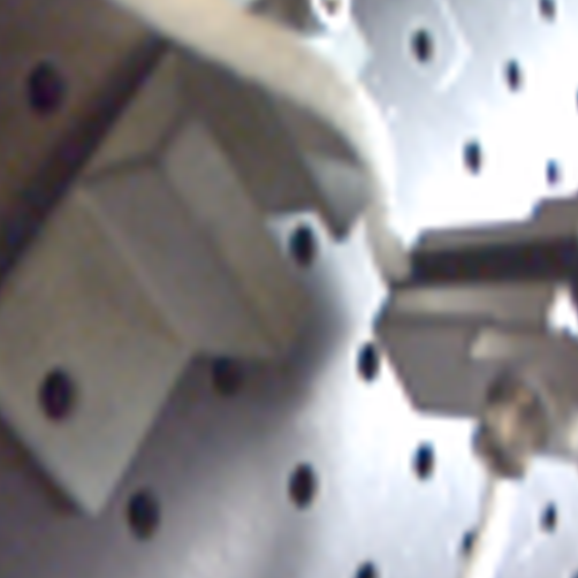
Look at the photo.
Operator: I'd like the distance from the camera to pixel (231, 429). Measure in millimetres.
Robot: 144
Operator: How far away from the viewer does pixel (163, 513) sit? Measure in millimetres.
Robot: 135
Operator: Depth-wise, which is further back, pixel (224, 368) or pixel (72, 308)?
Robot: pixel (224, 368)
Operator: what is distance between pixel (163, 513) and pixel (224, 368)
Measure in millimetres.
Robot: 26
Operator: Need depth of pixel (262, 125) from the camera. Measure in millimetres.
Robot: 120
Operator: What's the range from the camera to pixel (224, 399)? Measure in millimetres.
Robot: 143
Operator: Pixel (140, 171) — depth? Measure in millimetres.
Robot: 106
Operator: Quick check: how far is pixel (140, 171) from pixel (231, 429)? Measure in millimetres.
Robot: 50
